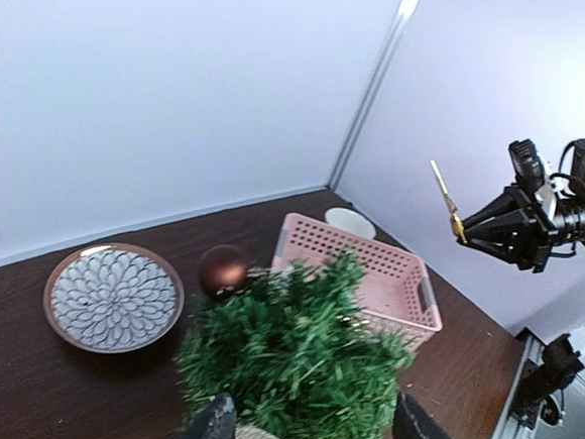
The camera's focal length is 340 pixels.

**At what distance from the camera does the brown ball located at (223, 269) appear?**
Looks like 262 mm.

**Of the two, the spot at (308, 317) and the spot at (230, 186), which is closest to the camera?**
Going with the spot at (308, 317).

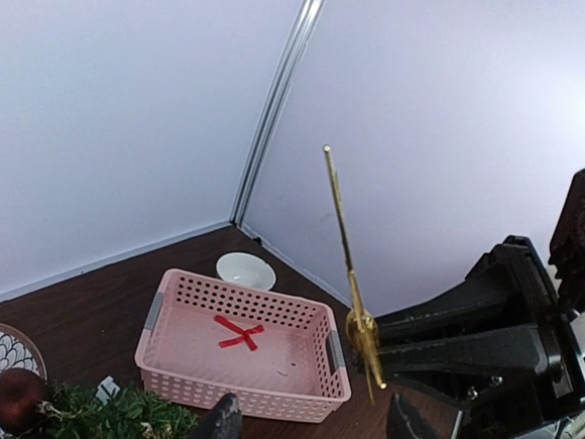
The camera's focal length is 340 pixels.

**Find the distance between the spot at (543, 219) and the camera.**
Close to 535 mm.

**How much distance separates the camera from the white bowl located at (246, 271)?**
Close to 668 mm.

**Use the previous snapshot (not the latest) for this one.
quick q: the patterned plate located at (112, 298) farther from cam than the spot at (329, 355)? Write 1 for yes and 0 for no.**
1

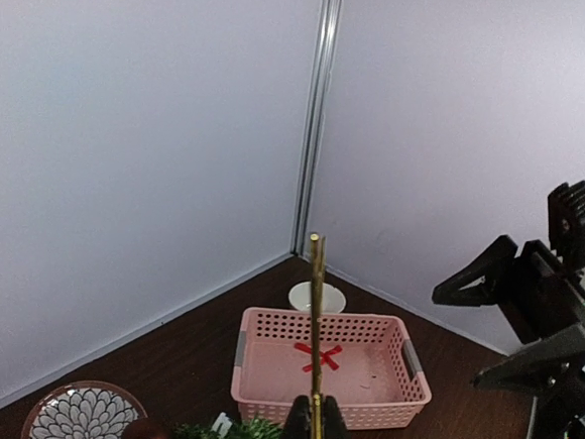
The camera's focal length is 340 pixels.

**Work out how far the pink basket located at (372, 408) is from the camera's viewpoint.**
423 mm, roughly.

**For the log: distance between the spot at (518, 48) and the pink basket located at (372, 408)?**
Straight line: 705 mm.

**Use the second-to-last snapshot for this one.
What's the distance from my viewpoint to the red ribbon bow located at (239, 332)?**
Depth: 573 mm.

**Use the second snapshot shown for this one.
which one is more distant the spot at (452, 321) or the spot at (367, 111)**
It would be the spot at (367, 111).

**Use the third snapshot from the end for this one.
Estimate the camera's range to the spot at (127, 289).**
The camera is 472 mm from the spot at (127, 289).

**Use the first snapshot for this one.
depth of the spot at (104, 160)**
515 mm.

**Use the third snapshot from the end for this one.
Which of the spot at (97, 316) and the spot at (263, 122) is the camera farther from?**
The spot at (263, 122), by depth.

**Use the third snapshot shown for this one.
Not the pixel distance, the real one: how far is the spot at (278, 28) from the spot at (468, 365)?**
approx 828 mm

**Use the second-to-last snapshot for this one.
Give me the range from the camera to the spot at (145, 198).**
It's about 655 mm away.

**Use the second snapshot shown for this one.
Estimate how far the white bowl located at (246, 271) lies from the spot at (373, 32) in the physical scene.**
approx 581 mm

